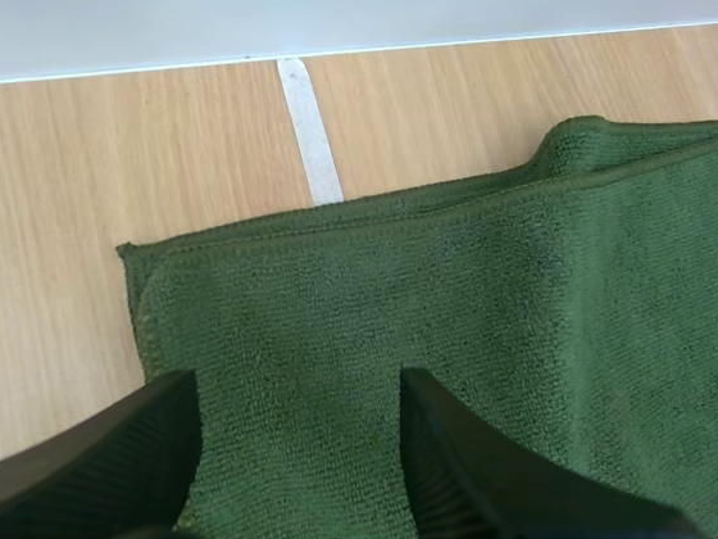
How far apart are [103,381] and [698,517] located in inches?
9.24

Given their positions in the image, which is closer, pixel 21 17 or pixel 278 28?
pixel 21 17

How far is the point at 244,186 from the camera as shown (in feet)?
0.59

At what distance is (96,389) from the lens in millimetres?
157

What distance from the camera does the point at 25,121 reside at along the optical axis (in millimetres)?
163

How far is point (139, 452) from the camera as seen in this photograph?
8.8cm

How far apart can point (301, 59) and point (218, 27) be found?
3.8 centimetres

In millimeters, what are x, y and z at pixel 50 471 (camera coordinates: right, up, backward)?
(-43, -28, -68)

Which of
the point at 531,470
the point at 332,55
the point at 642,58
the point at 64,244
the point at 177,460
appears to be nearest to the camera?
the point at 531,470

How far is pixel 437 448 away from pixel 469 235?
12.5 cm

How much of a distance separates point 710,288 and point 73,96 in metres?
0.27

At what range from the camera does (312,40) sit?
187mm

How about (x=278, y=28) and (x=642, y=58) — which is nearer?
(x=278, y=28)

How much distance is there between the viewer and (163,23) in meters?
0.15

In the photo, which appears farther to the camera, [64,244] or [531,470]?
[64,244]

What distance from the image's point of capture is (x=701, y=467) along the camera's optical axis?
8.23 inches

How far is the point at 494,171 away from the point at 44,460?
186 mm

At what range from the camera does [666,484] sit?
204 mm

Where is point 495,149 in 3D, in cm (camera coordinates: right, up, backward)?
(5.8, 5.1, -21.2)

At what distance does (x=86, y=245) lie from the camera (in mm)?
162

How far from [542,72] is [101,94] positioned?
18.4 cm

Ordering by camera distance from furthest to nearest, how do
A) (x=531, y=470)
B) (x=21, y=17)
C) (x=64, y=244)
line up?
(x=64, y=244) → (x=21, y=17) → (x=531, y=470)

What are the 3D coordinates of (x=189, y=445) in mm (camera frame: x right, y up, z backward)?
(-38, -40, -112)
